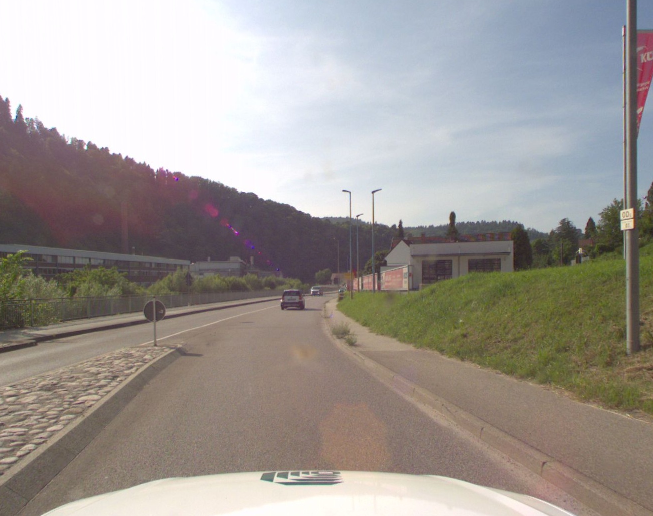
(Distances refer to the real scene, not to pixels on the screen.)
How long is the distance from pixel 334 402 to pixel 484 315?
220 inches

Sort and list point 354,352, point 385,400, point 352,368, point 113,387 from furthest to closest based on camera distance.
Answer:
point 354,352, point 352,368, point 113,387, point 385,400

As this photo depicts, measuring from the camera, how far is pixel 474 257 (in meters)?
65.0

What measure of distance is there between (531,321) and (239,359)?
20.3 ft

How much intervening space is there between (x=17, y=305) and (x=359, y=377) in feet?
61.0

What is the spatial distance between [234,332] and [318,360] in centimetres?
861

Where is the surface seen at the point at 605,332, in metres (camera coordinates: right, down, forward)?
(3.96, 1.08, 7.19)

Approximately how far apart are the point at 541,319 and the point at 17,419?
324 inches

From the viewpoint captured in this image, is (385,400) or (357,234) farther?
(357,234)

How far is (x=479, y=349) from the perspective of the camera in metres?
9.05

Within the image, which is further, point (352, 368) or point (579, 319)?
point (352, 368)

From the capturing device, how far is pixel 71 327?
21.0 m

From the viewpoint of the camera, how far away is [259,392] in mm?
7318

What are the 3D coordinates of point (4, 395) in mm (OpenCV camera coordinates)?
(-4784, 2002, 6780)

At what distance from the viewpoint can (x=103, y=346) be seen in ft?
49.3

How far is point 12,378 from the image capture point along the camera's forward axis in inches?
369

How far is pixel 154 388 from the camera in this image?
25.5 ft

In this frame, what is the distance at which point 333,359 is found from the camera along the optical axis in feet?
34.8

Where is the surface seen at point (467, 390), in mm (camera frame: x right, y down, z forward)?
(1895, 1780, 6663)

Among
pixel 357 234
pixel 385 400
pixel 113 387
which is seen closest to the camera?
pixel 385 400

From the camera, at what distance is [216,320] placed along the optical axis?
26.5 meters

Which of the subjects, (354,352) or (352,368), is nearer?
(352,368)

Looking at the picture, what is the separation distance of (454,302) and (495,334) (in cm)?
398
